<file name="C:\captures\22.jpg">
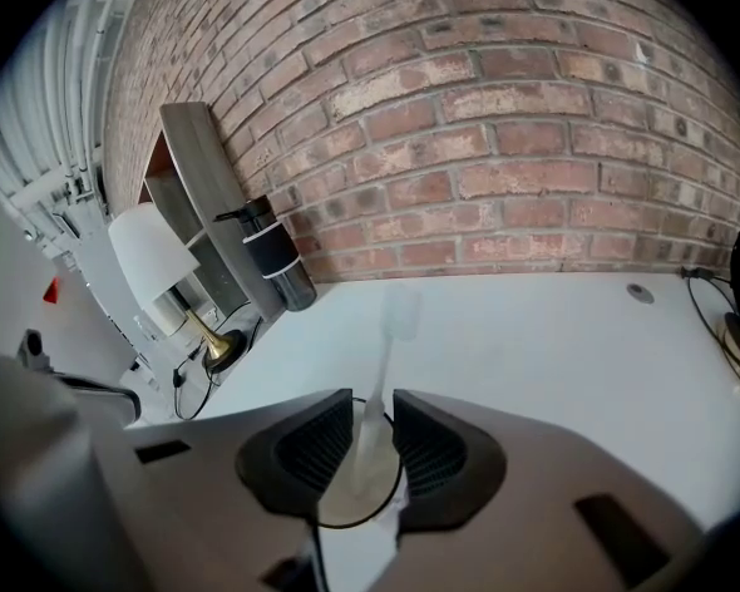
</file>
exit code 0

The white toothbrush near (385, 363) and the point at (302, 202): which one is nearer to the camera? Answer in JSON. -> {"result": "white toothbrush near (385, 363)"}
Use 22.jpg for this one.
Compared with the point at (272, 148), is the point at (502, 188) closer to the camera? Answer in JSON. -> {"result": true}
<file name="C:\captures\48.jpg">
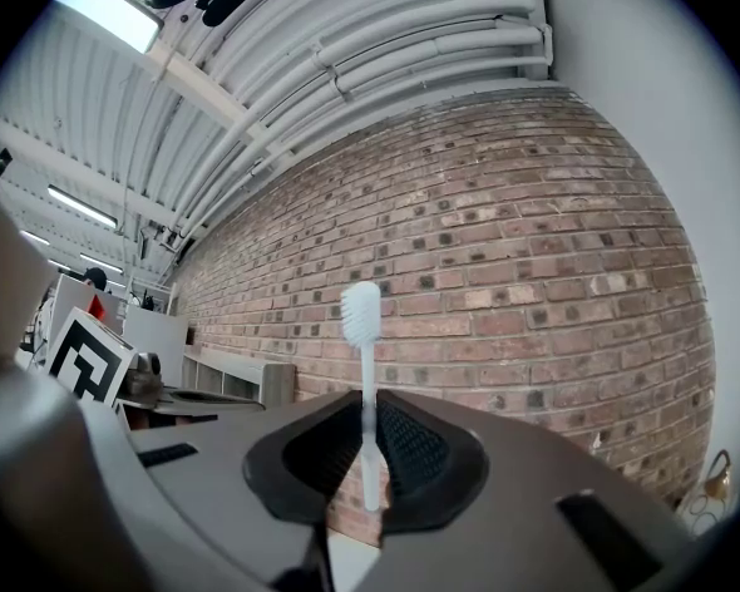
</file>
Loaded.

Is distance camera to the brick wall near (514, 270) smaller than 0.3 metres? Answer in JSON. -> {"result": false}
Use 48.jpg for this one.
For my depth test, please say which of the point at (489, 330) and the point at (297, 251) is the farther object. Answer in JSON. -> {"result": "point at (297, 251)"}
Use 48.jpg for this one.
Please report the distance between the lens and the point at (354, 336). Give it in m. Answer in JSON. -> {"result_m": 0.109}
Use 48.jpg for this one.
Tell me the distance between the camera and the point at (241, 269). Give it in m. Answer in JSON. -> {"result_m": 0.993}
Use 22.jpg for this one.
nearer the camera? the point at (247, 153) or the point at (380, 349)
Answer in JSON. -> {"result": "point at (380, 349)"}
